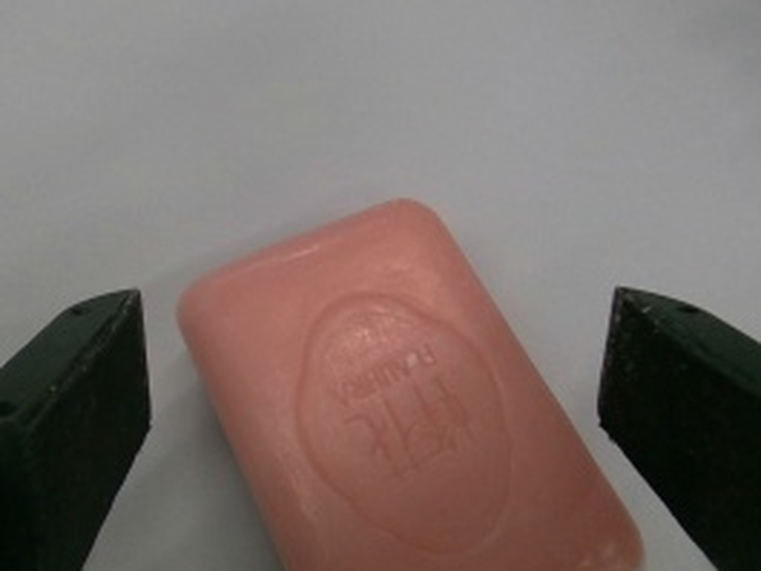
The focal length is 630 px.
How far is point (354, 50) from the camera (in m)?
0.167
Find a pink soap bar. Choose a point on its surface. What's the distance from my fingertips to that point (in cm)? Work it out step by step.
Where the fingertips would meet: pixel (363, 331), depth ~ 11.4 cm
Pink soap bar: pixel (452, 526), depth ~ 9.5 cm
Forward = object depth - fingertip depth = 9.5 - 11.4 = -1.9 cm
Right of the fingertips ~ 1.2 cm
Down from the fingertips ~ 2.9 cm
Straight-line distance = sqrt(forward**2 + right**2 + down**2) = sqrt((-1.9)**2 + 1.2**2 + 2.9**2) = 3.7 cm
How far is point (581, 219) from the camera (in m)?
0.150
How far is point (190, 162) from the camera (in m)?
0.151
